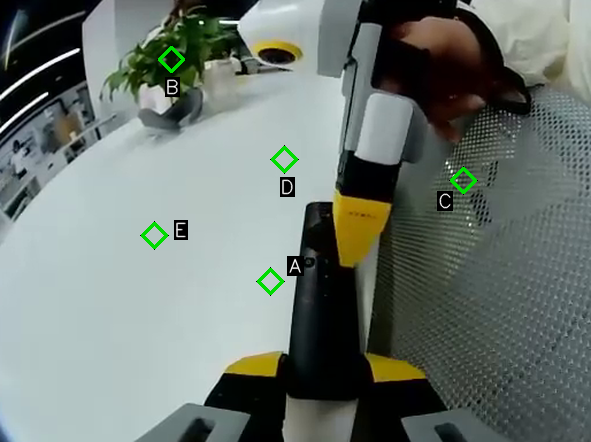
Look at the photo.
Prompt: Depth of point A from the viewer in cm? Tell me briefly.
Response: The depth of point A is 16.8 cm.

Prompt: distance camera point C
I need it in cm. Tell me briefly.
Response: Point C has a depth from the camera of 13.3 cm.

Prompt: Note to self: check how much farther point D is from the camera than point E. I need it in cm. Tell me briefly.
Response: The additional distance from the camera to point D, beyond point E, is 8.8 cm.

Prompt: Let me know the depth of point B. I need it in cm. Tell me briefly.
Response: The camera is separated from point B by 45.4 cm.

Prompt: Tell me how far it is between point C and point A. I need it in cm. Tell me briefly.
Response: A string stretched from point C to point A would measure 15.2 cm.

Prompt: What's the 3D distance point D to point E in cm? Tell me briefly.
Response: Point D and point E sit about 18.4 cm from each other.

